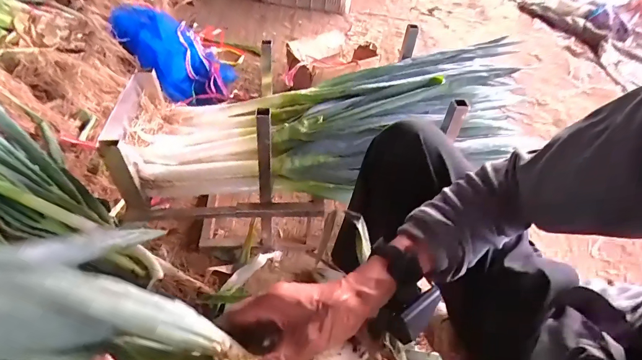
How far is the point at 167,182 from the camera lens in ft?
2.444

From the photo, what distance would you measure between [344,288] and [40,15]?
1.284 m

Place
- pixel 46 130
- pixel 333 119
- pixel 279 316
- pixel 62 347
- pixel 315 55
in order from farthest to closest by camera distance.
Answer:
pixel 315 55 → pixel 46 130 → pixel 333 119 → pixel 279 316 → pixel 62 347

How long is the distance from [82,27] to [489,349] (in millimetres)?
1377

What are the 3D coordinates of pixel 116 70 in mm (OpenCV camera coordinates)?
(-670, -361, 1150)

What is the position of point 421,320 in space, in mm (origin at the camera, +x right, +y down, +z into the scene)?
(107, 150, 374)

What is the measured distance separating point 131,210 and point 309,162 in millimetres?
377

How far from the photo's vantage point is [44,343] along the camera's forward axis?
247 mm

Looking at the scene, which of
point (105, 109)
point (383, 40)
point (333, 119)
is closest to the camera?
point (333, 119)

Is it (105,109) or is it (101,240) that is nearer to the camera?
(101,240)

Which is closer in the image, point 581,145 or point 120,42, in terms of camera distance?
point 581,145

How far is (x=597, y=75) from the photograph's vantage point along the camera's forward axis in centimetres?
156.4

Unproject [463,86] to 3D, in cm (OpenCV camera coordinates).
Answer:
(32.0, -21.0, 78.8)

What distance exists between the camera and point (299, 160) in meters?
0.744

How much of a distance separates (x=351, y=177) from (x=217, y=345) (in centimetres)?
47.9

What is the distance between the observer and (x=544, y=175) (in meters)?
0.348

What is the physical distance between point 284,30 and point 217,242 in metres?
1.125

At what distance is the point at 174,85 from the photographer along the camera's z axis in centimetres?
122.1

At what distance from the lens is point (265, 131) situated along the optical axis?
2.115 feet

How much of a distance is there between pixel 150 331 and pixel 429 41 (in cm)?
155.7

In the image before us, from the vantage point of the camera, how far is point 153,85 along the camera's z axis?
0.842 metres

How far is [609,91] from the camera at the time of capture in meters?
1.564

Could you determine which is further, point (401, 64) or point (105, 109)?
point (105, 109)
